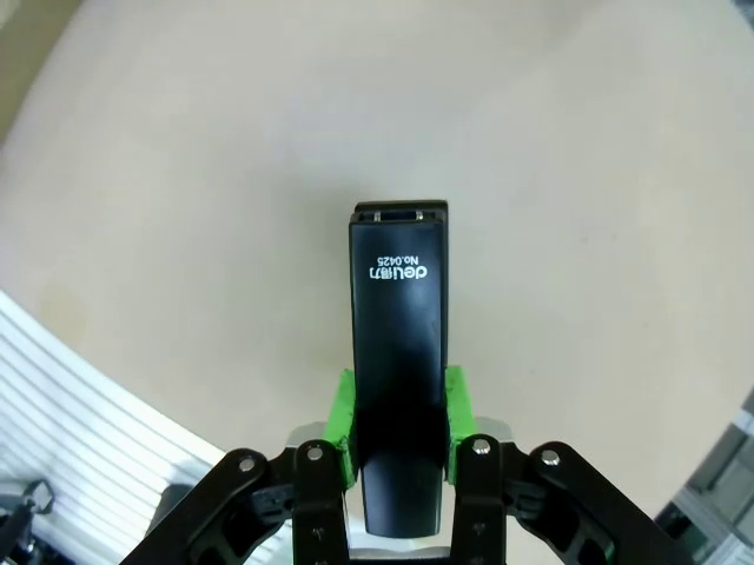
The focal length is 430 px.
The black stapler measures 0.028 m across.
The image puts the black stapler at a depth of 0.124 m.
